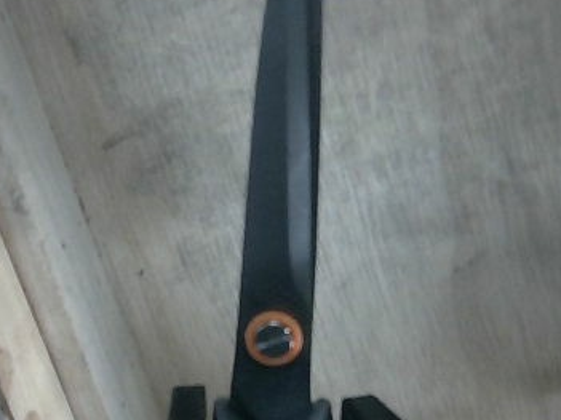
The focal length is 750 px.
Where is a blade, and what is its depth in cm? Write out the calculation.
Position in the image: (269, 387)
Edges: (250, 148), (318, 151)
Apparent span = √((318 − 250)² + (151 − 148)²) = 68 px
True span ≈ 1.2 cm
Distance from the camera = focal length × true span / apparent span = 750 × 1.2 / 68 = 13.2 cm
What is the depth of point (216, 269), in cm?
23.3
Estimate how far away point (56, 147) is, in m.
0.228
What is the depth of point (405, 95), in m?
0.213
